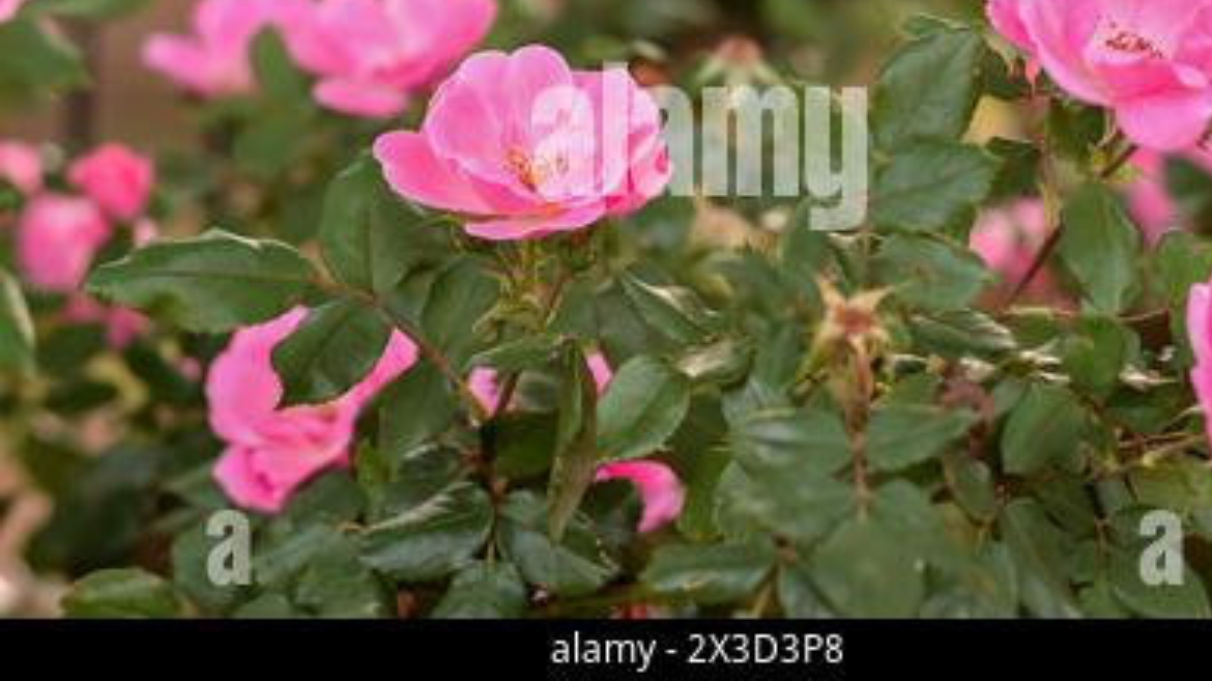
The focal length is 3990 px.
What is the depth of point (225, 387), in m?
1.002
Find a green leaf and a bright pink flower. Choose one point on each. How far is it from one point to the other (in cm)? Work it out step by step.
Green leaf: pixel (206, 281), depth ≈ 91.4 cm
Bright pink flower: pixel (1154, 23), depth ≈ 89.7 cm
Gap in the image plane ≈ 22.3 cm
Depth gap = 91.4 - 89.7 = 1.7 cm
Total distance = sqrt(gap in the image plane^2 + depth gap^2) = sqrt(22.3^2 + 1.7^2) = 22.4 cm
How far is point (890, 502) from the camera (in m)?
0.820
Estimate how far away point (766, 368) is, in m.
0.847
